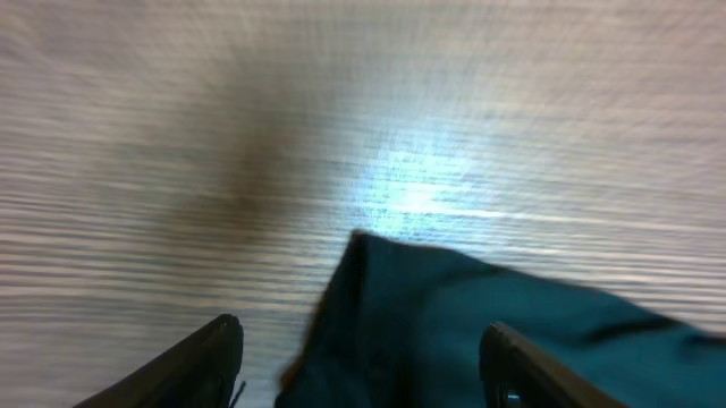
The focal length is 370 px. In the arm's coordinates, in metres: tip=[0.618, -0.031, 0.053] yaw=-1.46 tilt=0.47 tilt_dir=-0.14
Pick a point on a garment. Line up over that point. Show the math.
Garment: at (414, 299)
Spot straight below the gripper: (345, 288)
Offset right in the image ≈ 0.029 m
Offset up in the image ≈ -0.005 m
Image right, in the arm's axes = (cos(yaw), sin(yaw)) = (cos(-1.46), sin(-1.46)) = (0.111, -0.994)
Image up, in the arm's axes = (-sin(yaw), cos(yaw)) = (0.994, 0.111)
Move = offset right × image right + offset up × image up = 0.029 × (0.111, -0.994) + (-0.005) × (0.994, 0.111) = (-0.002, -0.029) m
New position = tip + move = (0.618, -0.031) + (-0.002, -0.029) = (0.616, -0.060) m
Length of the move = √((-0.002)² + (-0.029)²) = 0.029 m
Already lined up (within 0.02 m)? 0.029 ≥ 0.02, so no
